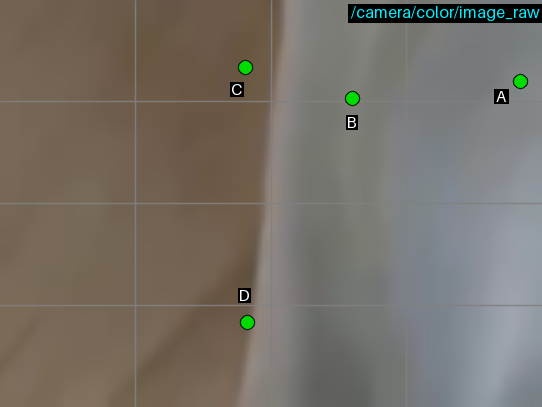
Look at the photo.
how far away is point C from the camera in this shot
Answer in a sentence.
The image puts point C at a depth of 8.4 centimeters.
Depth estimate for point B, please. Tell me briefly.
From the lens, point B is about 8.6 centimeters away.
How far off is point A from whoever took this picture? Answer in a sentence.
The distance between the lens and point A is 8.6 centimeters.
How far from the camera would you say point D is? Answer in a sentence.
The image puts point D at a depth of 10.0 centimeters.
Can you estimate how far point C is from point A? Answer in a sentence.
The segment joining point A and point C has a length of 2.6 centimeters.
